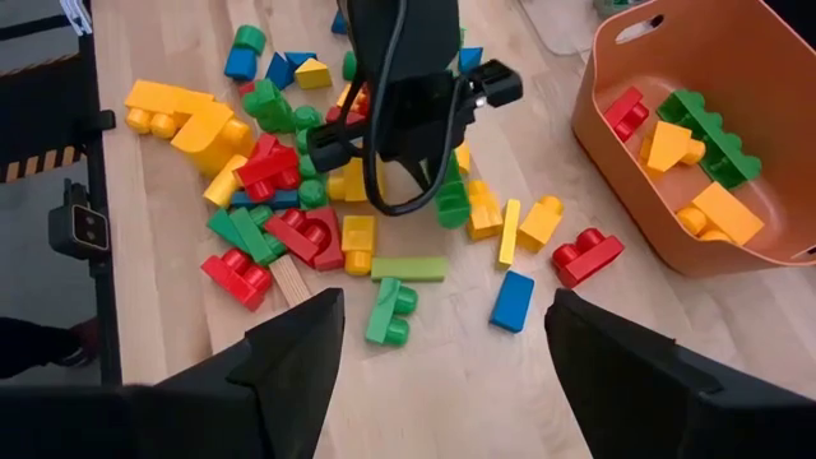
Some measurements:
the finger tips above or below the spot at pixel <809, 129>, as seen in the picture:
below
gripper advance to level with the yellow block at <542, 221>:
30.8 centimetres
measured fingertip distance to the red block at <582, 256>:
34.3 centimetres
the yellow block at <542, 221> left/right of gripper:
right
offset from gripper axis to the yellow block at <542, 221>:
12.5 centimetres to the right; 8.4 centimetres down
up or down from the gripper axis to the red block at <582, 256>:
down
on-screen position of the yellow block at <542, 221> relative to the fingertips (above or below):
above
